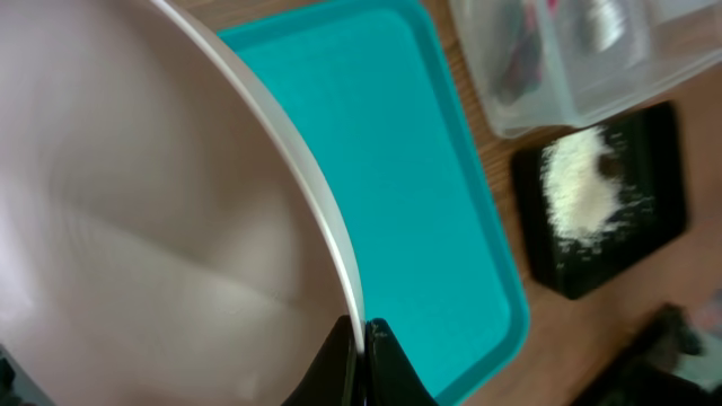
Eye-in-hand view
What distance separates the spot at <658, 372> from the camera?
0.465m
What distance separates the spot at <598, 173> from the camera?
0.473m
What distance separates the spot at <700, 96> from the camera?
0.570m
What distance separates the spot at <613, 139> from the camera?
0.484m
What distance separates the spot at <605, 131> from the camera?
0.477m
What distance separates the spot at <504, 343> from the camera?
0.425m
